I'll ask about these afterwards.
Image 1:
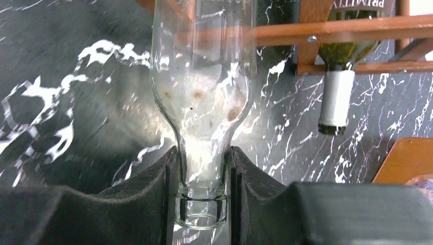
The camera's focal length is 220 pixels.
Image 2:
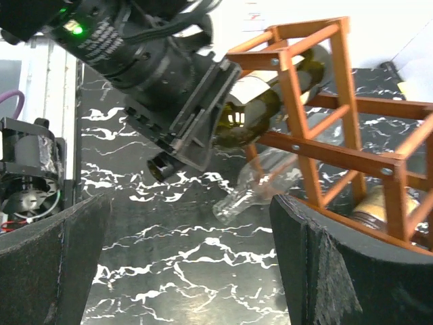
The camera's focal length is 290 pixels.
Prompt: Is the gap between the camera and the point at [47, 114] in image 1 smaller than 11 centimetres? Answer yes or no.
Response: no

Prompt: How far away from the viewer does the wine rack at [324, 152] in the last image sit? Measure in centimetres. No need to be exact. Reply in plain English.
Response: Its depth is about 32 centimetres.

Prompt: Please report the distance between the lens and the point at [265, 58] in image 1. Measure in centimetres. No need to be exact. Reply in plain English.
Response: It's 26 centimetres away.

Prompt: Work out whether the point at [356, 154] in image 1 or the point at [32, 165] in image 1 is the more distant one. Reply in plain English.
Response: I think the point at [356, 154] in image 1.

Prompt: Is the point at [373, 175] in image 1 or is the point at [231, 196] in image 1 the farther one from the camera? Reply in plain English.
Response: The point at [373, 175] in image 1 is the farther one.

